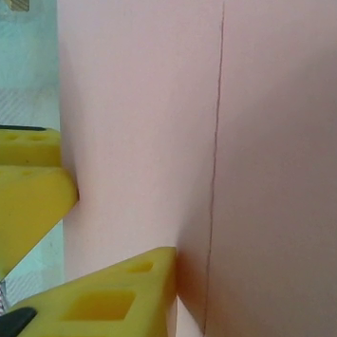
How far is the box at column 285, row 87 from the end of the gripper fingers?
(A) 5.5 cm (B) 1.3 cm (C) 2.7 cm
A
